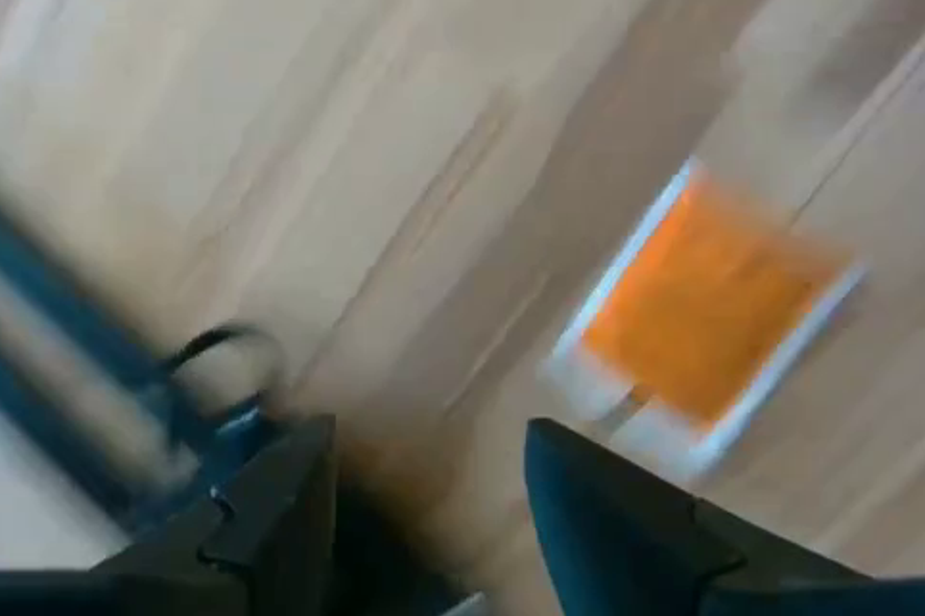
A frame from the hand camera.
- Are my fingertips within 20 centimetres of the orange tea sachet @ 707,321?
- Yes
